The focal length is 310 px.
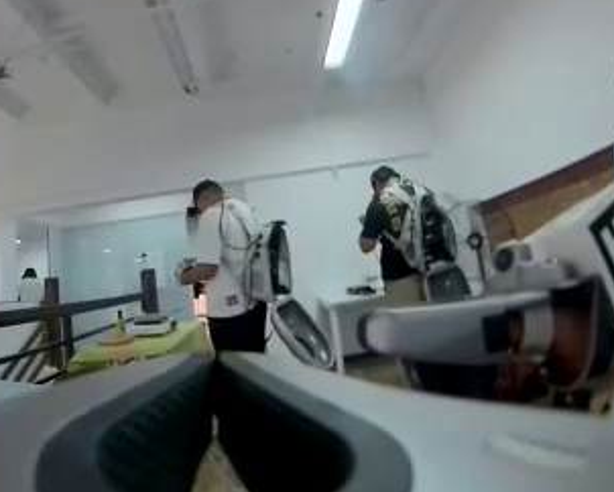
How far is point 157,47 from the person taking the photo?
8.898ft

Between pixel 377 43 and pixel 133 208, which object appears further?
pixel 133 208

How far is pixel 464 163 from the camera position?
3.619m

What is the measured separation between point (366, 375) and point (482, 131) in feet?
9.184

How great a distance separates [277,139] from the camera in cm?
364.5

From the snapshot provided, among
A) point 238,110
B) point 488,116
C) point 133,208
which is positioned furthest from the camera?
point 133,208

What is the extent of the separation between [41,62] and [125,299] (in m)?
2.962

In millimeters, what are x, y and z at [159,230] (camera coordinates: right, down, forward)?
(-2628, -233, 5081)

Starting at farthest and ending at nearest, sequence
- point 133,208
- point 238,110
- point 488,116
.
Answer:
point 133,208
point 238,110
point 488,116

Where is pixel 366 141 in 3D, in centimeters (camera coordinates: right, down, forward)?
(79.2, -128.8, 382.6)

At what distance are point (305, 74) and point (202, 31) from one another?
5.082 feet

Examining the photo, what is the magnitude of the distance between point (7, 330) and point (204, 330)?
217.2cm

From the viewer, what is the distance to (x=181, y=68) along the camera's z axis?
2.902 metres

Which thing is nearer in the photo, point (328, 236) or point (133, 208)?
point (328, 236)

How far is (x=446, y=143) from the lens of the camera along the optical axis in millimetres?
3841

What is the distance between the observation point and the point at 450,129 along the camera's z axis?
12.176 ft

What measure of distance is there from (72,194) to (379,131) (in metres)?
4.116

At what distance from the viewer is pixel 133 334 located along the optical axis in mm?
1891

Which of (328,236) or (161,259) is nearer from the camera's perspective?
(328,236)

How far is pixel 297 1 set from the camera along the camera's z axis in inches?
98.40

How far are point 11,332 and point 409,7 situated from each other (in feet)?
17.908

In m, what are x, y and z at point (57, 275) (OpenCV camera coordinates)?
(-4.574, 0.725, 4.519)

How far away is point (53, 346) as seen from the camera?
55.87 inches
